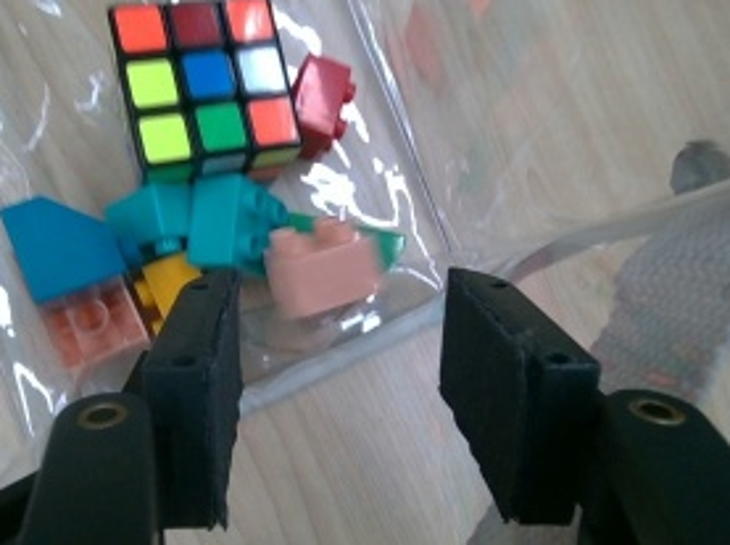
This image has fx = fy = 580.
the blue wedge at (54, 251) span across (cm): 2.8
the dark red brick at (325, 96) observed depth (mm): 223
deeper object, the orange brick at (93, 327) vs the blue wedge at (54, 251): orange brick
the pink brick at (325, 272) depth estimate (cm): 20.1
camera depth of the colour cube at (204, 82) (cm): 18.8
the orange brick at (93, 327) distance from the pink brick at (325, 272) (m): 0.085
